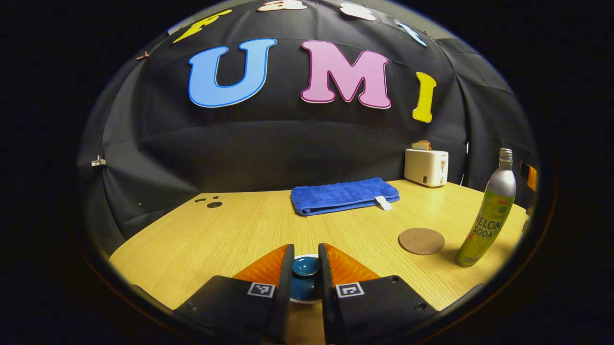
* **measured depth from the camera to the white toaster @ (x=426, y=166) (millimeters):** 528
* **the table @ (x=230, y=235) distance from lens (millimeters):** 269
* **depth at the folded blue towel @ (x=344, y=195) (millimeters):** 432
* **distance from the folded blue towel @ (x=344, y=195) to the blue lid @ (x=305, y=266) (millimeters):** 341
